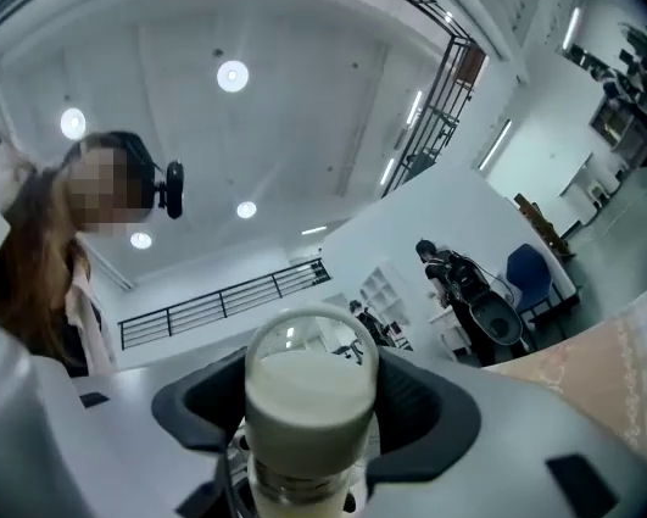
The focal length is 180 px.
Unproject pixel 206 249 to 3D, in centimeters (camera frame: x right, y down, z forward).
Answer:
(-388.7, -31.7, 544.7)

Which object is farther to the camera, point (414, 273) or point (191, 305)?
point (191, 305)

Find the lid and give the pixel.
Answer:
[310, 401]

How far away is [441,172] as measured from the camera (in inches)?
75.51

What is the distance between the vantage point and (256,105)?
136.08 inches

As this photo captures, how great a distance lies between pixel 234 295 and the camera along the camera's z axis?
14.711 feet

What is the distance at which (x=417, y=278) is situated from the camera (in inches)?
102.38

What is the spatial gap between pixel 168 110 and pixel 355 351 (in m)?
6.549

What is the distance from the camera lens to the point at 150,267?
4.495 meters

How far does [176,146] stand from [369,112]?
565.7 cm

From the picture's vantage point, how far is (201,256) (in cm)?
530.3

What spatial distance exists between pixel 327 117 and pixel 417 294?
16.783 ft

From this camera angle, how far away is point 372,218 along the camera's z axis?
3.185m

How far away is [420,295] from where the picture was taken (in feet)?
8.506

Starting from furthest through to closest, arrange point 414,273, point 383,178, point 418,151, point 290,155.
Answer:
point 383,178 > point 290,155 > point 418,151 > point 414,273

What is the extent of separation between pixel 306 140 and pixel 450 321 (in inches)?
214.73

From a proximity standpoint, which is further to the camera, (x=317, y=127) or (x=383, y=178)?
(x=383, y=178)

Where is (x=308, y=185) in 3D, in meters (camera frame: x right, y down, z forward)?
(-0.493, -2.539, 6.085)
